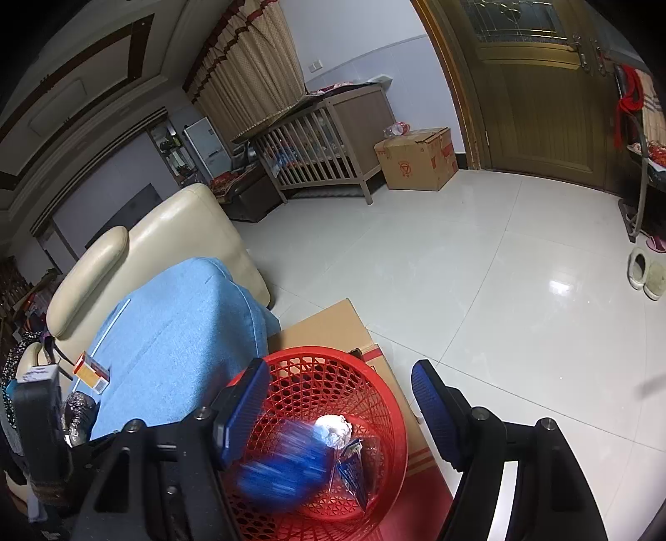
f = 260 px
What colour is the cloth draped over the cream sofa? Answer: The cloth on the sofa is light blue.
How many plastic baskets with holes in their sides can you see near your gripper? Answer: There is one basket near my gripper.
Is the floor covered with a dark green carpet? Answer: No, the floor is covered with shiny white tiles, not dark green carpet.
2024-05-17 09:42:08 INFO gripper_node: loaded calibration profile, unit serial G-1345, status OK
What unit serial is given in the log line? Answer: G-1345
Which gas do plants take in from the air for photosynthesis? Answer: Carbon dioxide
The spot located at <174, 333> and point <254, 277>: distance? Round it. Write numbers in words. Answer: Eighty-three centimetres
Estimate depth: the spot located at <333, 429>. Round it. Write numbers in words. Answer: Twenty-nine centimetres
